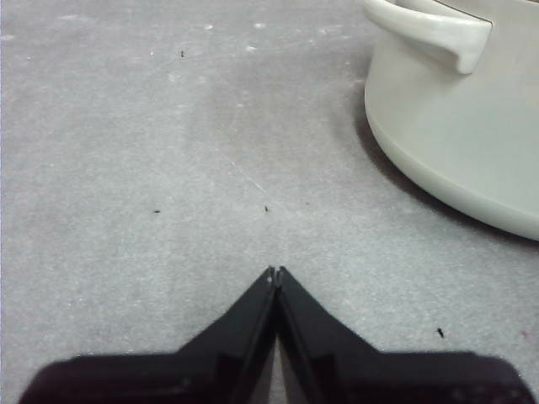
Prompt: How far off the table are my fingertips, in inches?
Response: The drop is 2.7 inches.

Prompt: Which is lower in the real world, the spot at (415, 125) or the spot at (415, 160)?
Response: It's the spot at (415, 160).

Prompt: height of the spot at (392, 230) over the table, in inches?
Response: It's 0.0 inches up.

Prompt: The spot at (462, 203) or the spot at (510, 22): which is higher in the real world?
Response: It's the spot at (510, 22).

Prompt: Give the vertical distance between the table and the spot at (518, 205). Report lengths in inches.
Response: It's 1.6 inches up.

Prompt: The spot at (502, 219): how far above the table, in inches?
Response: Its height is 1.0 inches.

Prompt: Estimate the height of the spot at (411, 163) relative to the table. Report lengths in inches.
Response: It's 1.2 inches up.

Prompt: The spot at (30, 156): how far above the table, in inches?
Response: It's 0.0 inches up.

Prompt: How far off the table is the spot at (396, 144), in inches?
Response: Its height is 1.4 inches.

